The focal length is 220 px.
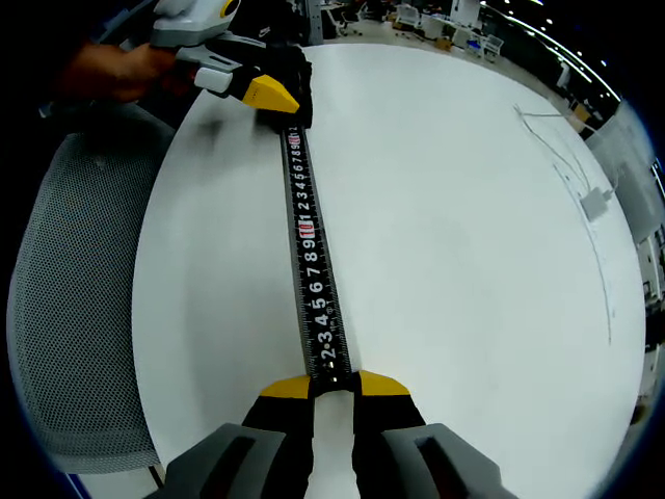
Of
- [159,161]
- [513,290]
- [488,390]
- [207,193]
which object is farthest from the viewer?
[159,161]

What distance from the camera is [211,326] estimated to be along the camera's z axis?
0.433 ft

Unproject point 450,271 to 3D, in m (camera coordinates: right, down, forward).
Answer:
(0.081, 0.005, 0.141)

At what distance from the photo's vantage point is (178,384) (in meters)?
0.117

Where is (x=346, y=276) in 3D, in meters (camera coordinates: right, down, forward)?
(0.007, 0.007, 0.141)

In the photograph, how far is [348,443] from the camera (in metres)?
0.106

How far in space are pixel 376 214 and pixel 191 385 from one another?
0.187 metres

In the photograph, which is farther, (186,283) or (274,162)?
(274,162)

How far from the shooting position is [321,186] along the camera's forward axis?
0.164 metres

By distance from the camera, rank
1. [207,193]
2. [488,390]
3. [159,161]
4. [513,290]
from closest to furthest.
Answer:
1. [488,390]
2. [513,290]
3. [207,193]
4. [159,161]

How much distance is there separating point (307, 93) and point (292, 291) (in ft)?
0.589

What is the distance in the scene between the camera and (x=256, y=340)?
0.129m

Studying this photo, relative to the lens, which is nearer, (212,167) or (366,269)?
(366,269)

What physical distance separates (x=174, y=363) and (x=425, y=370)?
0.594 ft

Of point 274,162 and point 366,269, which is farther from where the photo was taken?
point 274,162

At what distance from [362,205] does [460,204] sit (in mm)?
86

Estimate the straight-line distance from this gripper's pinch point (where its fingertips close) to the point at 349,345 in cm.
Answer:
1.3

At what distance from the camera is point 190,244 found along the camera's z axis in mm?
153

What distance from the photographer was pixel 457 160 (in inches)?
6.89

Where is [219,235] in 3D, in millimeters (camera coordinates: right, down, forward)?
(-91, -23, 154)

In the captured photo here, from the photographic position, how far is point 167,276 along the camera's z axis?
0.475 ft

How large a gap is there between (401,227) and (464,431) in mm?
162

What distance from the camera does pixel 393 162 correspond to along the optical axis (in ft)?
0.562

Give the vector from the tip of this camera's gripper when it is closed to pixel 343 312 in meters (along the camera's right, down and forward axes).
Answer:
(0.001, -0.032, 0.009)

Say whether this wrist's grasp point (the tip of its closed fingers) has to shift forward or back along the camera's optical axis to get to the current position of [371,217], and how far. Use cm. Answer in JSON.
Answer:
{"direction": "forward", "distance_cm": 2.9}

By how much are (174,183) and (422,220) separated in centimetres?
24.7

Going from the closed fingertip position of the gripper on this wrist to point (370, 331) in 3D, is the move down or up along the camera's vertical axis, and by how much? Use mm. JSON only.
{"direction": "up", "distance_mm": 21}
